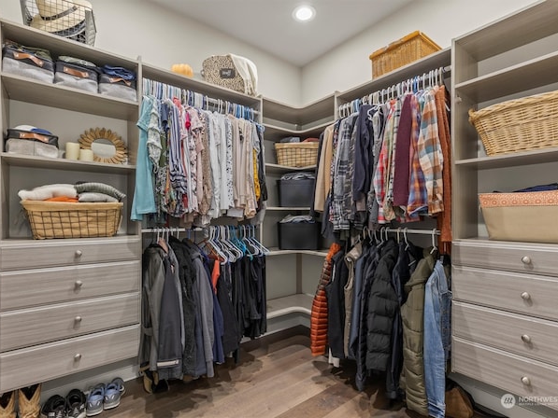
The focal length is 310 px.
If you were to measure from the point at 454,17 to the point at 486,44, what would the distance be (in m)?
0.53

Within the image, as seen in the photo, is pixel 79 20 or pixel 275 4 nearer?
pixel 79 20

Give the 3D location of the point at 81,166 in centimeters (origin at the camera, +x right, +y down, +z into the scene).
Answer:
(-119, -26, 185)

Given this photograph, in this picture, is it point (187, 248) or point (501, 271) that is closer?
point (501, 271)

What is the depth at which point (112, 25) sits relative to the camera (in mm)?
2089

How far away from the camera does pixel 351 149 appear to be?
2.05m

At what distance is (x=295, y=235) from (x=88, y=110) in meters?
1.76

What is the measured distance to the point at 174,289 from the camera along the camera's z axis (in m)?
1.81

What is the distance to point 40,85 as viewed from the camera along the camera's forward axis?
1577mm

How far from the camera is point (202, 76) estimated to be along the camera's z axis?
8.04ft

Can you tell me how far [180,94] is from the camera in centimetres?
211

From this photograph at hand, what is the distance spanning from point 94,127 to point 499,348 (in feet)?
8.52

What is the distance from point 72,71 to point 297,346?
2546 millimetres

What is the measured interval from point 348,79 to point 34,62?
89.2 inches

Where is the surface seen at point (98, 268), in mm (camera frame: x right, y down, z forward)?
(-985, 324, 1678)

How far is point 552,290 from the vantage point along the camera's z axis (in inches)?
53.0

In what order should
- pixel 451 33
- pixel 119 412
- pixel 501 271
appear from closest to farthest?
pixel 501 271, pixel 119 412, pixel 451 33

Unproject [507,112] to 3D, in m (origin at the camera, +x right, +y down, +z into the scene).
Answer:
(1.07, -0.45, 1.47)

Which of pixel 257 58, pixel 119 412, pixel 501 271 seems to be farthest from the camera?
pixel 257 58

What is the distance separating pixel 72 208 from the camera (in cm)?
159

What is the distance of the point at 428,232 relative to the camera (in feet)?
6.04

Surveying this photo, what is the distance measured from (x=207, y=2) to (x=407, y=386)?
9.29 feet

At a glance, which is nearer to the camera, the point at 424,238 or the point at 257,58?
the point at 424,238
